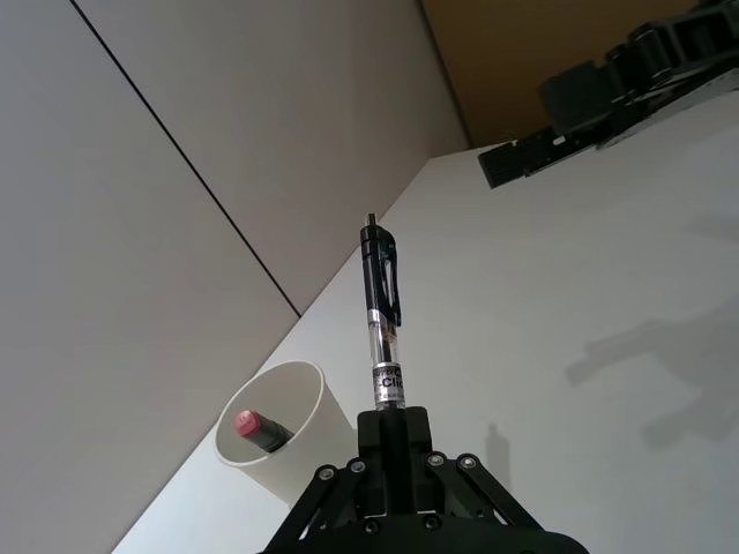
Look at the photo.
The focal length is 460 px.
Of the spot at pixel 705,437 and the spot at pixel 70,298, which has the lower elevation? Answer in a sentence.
Of the spot at pixel 705,437 and the spot at pixel 70,298, the spot at pixel 705,437 is lower.
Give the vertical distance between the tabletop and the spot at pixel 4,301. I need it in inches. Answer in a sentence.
The spot at pixel 4,301 is 8.8in above the tabletop.
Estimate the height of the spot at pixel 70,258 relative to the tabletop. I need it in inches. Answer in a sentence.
The spot at pixel 70,258 is 8.7in above the tabletop.
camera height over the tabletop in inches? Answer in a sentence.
The camera is 12.1in above the tabletop.
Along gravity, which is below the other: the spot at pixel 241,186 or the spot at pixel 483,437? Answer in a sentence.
Of the spot at pixel 241,186 and the spot at pixel 483,437, the spot at pixel 483,437 is lower.
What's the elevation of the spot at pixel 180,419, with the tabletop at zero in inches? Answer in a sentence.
Measured up from the tabletop, the spot at pixel 180,419 is at 1.0in.
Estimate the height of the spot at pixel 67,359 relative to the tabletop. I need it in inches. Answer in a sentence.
Measured up from the tabletop, the spot at pixel 67,359 is at 6.0in.
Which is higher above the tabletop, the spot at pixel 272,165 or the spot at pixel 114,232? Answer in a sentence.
The one that's higher is the spot at pixel 114,232.
